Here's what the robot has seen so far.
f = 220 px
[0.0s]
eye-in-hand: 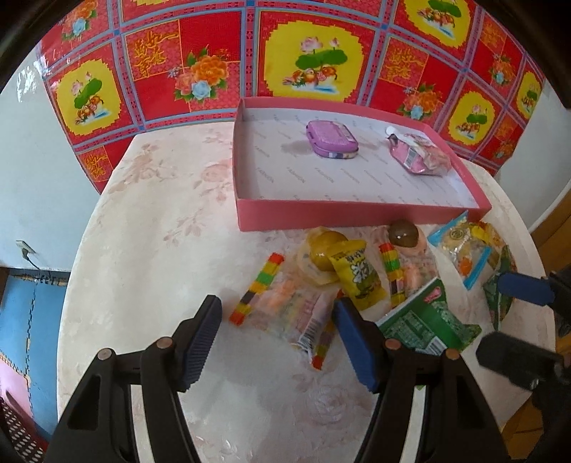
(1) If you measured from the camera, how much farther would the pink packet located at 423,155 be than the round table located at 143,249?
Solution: 4.0 cm.
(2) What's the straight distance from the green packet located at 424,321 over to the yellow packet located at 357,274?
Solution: 4.8 cm.
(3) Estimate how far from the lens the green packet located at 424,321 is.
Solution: 8.9 cm.
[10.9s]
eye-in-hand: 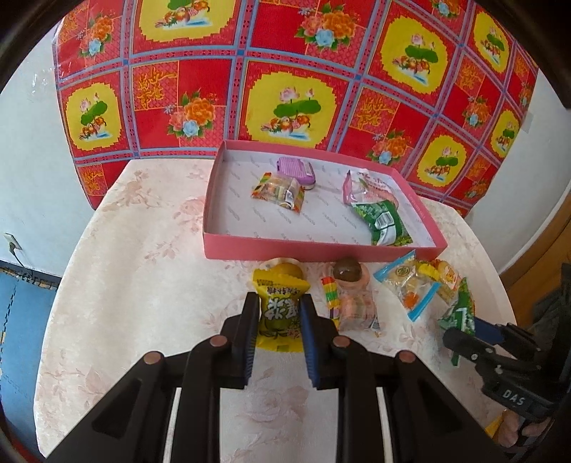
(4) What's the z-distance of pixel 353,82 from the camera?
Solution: 21.2 cm.
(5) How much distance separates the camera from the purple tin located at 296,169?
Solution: 26.7 cm.
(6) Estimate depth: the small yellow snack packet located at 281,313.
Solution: 11.2 cm.
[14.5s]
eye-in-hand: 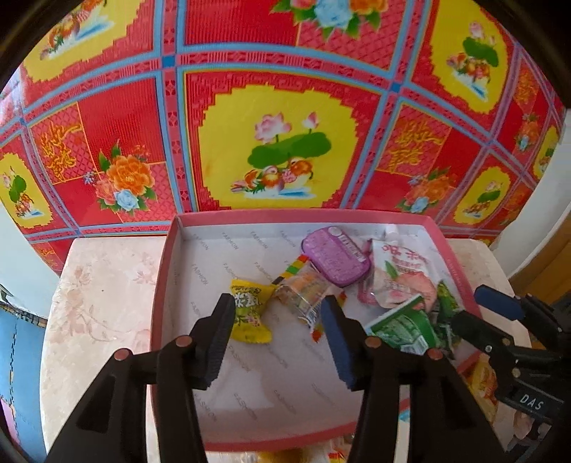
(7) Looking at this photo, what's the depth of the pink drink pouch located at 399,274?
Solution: 16.1 cm.
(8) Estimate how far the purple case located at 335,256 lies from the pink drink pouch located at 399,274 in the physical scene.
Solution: 5.8 cm.
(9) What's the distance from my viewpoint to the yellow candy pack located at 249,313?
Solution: 13.9 cm.
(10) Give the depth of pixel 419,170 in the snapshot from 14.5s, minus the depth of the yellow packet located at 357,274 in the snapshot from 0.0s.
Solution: 4.9 cm.
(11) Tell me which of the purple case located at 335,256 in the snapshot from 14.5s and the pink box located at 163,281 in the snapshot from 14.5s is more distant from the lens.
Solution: The purple case.
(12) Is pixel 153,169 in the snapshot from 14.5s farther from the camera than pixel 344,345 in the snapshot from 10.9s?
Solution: Yep.
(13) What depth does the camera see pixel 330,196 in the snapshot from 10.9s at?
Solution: 27.2 cm.
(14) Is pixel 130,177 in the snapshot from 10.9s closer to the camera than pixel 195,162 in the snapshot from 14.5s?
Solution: Nope.
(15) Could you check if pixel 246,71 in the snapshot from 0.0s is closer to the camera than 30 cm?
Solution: Yep.
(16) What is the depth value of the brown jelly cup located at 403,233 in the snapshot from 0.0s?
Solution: 14.7 cm.
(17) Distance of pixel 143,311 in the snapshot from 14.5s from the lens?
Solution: 14.5 cm.
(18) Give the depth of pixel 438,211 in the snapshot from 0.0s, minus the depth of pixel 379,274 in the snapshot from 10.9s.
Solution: -5.2 cm.
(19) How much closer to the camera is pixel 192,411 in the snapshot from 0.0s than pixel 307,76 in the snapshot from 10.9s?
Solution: 11.9 cm.
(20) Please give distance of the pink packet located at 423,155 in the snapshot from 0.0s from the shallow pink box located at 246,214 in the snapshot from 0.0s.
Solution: 19.6 cm.
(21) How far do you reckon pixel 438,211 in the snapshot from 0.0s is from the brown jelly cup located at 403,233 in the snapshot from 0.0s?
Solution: 4.6 cm.
